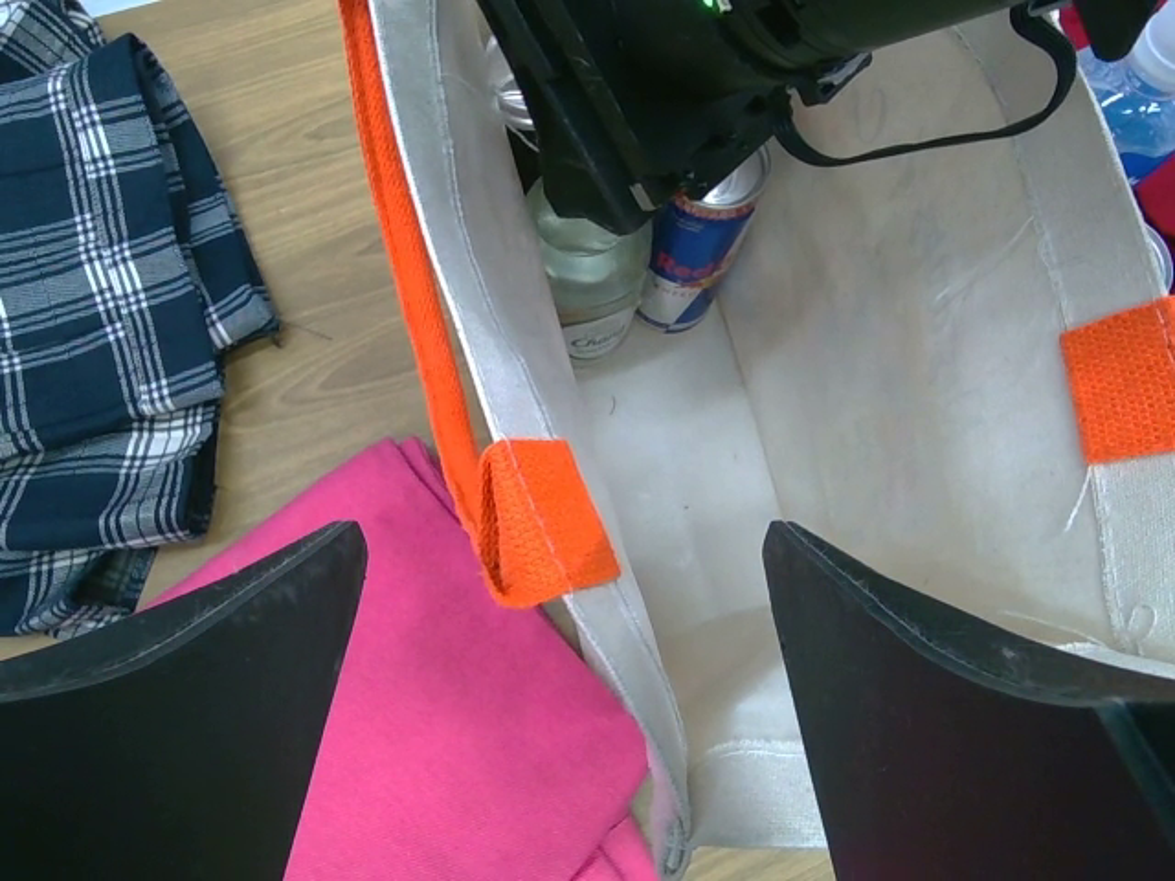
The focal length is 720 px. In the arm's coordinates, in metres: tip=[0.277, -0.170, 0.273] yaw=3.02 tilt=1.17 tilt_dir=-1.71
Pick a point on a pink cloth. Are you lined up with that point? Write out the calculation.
Pink cloth: at (480, 757)
Going straight down, the gripper lands at: (561, 548)
Offset right in the image ≈ -0.040 m
Offset up in the image ≈ -0.067 m
Image right, in the arm's axes = (cos(yaw), sin(yaw)) = (cos(3.02), sin(3.02)) = (-0.993, 0.121)
Image up, in the arm's axes = (-sin(yaw), cos(yaw)) = (-0.121, -0.993)
Move = offset right * image right + offset up * image up = -0.040 * (-0.993, 0.121) + (-0.067) * (-0.121, -0.993) = (0.048, 0.062) m
Target = tip + move = (0.277, -0.170) + (0.048, 0.062) = (0.325, -0.108) m
Length of the move = sqrt(0.048^2 + 0.062^2) = 0.078 m
Lined up (within 0.02 m)? 0.078 >= 0.02, so no
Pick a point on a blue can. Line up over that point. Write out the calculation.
Blue can: at (700, 234)
Going straight down, the gripper lands at: (561, 548)
Offset right in the image ≈ 0.063 m
Offset up in the image ≈ 0.165 m
Image right, in the arm's axes = (cos(yaw), sin(yaw)) = (cos(3.02), sin(3.02)) = (-0.993, 0.121)
Image up, in the arm's axes = (-sin(yaw), cos(yaw)) = (-0.121, -0.993)
Move = offset right * image right + offset up * image up = 0.063 * (-0.993, 0.121) + 0.165 * (-0.121, -0.993) = (-0.083, -0.156) m
Target = tip + move = (0.277, -0.170) + (-0.083, -0.156) = (0.194, -0.326) m
Length of the move = sqrt((-0.083)^2 + (-0.156)^2) = 0.177 m
Already lined up (within 0.02 m)? 0.177 >= 0.02, so no
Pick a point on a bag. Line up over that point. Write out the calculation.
Bag: at (871, 395)
Going straight down, the gripper lands at: (561, 548)
Offset right in the image ≈ 0.130 m
Offset up in the image ≈ 0.083 m
Image right, in the arm's axes = (cos(yaw), sin(yaw)) = (cos(3.02), sin(3.02)) = (-0.993, 0.121)
Image up, in the arm's axes = (-sin(yaw), cos(yaw)) = (-0.121, -0.993)
Move = offset right * image right + offset up * image up = 0.130 * (-0.993, 0.121) + 0.083 * (-0.121, -0.993) = (-0.139, -0.067) m
Target = tip + move = (0.277, -0.170) + (-0.139, -0.067) = (0.138, -0.237) m
Length of the move = sqrt((-0.139)^2 + (-0.067)^2) = 0.154 m
Already lined up (within 0.02 m)? 0.154 >= 0.02, so no
